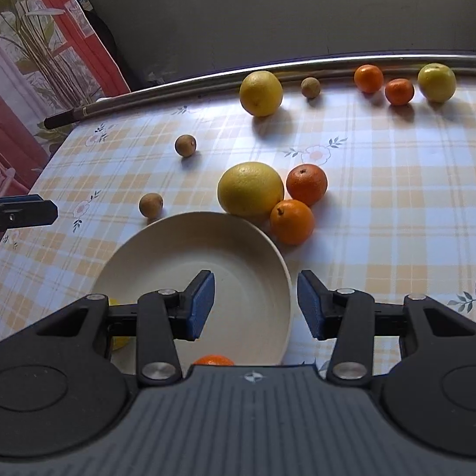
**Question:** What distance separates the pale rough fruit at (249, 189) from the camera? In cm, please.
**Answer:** 27.2

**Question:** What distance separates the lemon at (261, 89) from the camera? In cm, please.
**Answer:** 37.3

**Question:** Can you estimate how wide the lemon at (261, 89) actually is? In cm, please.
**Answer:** 5.2

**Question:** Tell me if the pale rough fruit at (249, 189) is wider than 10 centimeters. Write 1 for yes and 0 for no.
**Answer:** 0

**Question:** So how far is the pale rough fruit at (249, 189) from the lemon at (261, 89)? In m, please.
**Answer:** 0.159

